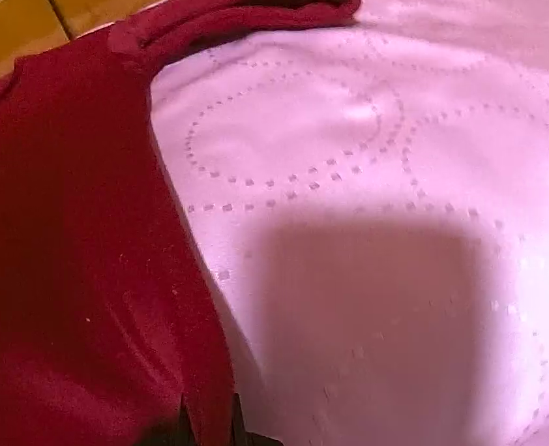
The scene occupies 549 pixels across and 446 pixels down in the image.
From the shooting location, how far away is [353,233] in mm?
151

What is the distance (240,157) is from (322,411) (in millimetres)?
124

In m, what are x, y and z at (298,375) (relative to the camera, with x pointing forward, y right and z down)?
(0.119, 0.008, 0.047)

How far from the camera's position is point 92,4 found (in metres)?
0.487

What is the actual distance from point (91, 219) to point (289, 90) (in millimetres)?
134

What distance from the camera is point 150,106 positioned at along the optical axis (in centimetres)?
24.9

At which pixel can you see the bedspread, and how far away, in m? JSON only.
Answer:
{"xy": [439, 167], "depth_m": 0.169}

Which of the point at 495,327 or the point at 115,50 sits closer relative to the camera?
the point at 495,327

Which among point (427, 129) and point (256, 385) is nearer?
point (256, 385)

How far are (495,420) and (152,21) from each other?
339 mm

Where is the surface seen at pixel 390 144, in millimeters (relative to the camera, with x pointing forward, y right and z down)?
(184, 55, -39)

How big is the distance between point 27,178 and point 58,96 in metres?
0.112

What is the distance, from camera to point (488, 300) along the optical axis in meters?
0.126

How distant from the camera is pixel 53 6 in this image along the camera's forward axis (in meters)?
0.464

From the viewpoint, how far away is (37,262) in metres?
0.165

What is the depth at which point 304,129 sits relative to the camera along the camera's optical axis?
20.1 centimetres

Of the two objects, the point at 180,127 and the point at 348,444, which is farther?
the point at 180,127

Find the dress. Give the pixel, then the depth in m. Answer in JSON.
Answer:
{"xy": [15, 297], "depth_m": 0.154}

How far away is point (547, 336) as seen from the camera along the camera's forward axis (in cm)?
11.5
